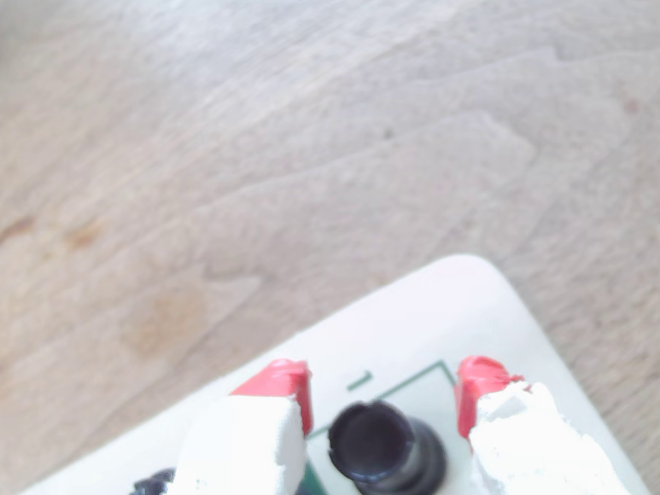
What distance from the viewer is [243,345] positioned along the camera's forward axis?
16.7cm

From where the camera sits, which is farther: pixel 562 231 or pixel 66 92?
pixel 66 92

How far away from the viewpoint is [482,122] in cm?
17.9

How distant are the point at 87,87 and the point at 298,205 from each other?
11.0 cm

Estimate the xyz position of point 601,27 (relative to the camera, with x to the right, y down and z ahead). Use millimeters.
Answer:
(82, -69, 185)

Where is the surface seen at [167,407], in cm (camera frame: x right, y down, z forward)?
(-4.2, 4.1, 16.5)

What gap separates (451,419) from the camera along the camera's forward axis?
14.4cm

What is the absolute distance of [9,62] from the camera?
0.854 ft

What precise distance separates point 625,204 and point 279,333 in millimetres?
93

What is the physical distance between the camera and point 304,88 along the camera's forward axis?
0.201m

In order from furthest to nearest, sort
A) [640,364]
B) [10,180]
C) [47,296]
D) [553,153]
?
1. [10,180]
2. [47,296]
3. [553,153]
4. [640,364]

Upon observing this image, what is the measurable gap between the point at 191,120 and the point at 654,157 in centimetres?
13.9

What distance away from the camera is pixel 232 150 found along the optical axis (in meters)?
0.197

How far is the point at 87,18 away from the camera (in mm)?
255

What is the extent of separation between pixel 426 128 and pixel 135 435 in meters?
0.114

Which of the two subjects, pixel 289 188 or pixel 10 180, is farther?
pixel 10 180

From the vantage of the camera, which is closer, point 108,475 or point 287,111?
point 108,475

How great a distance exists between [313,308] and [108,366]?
61 millimetres

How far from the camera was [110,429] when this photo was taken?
6.53 inches

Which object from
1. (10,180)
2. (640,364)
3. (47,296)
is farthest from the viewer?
(10,180)

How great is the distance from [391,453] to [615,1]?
0.518ft

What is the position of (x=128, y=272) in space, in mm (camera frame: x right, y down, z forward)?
(-59, 7, 187)

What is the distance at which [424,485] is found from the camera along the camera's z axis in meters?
0.133
